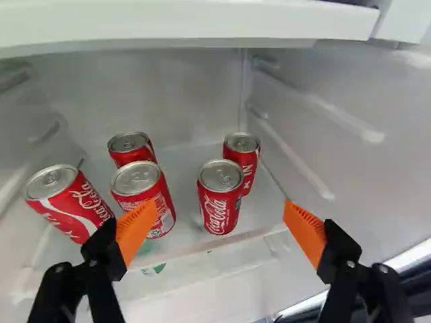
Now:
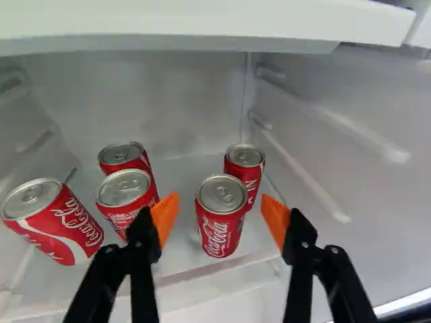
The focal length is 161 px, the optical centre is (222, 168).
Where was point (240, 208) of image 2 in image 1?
[236, 187]
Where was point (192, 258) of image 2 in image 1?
[196, 236]
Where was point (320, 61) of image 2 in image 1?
[310, 53]
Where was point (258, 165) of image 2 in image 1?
[254, 150]
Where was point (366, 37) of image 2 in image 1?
[337, 34]
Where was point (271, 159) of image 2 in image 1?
[267, 146]
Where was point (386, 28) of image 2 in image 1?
[353, 26]
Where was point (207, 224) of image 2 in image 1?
[208, 202]
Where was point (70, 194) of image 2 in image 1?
[84, 179]
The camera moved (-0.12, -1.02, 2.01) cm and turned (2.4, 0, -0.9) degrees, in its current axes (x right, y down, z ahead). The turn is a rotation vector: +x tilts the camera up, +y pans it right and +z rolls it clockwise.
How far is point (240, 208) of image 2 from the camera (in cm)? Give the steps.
Match in image 1: (236, 187)
Lens distortion: small
Without the rotation = (236, 187) rotated by (-2.4, 0, 0.9) degrees = (236, 194)
Disparity in y = 194 - 208 = -14 px
Pixels from centre = 194 - 168 = 26 px
Depth = (focal length * move down - pixels from centre * move ahead) / disparity = (161 * (-1.02) - 26 * 2.01) / (-14) = (-164.22 - 52.26) / (-14) = -216.48 / (-14) = 15.5 cm
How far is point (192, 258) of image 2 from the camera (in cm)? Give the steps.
Match in image 1: (196, 236)
Lens distortion: small
Without the rotation = (196, 236) rotated by (-2.4, 0, 0.9) degrees = (194, 244)
Disparity in y = 244 - 258 = -14 px
Pixels from centre = 244 - 168 = 76 px
Depth = (focal length * move down - pixels from centre * move ahead) / disparity = (161 * (-1.02) - 76 * 2.01) / (-14) = (-164.22 - 152.76) / (-14) = -316.98 / (-14) = 22.6 cm
